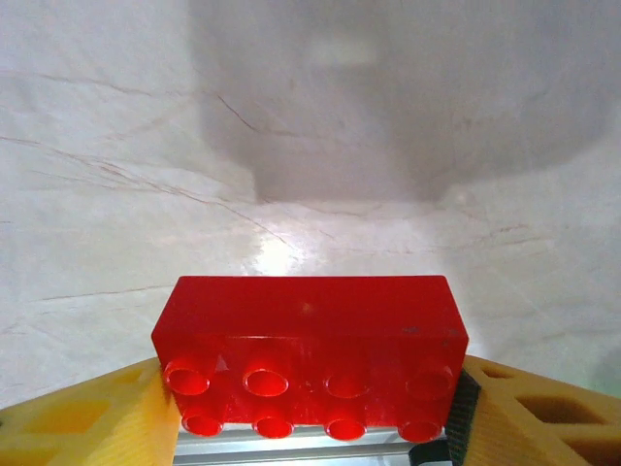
Of point <467, 357> and point <93, 214>, the more remote from the camera is point <93, 214>.
The real-world distance between point <30, 431> and the red lego at <310, 354> is approximately 4.8 cm.
The distance of point <80, 153> from point <467, 357> is about 13.7 cm.
The vector from point <113, 191> to point <93, 214> has a length of 1.4 cm.
The distance between the lens and point <428, 170> is 12.7 cm.
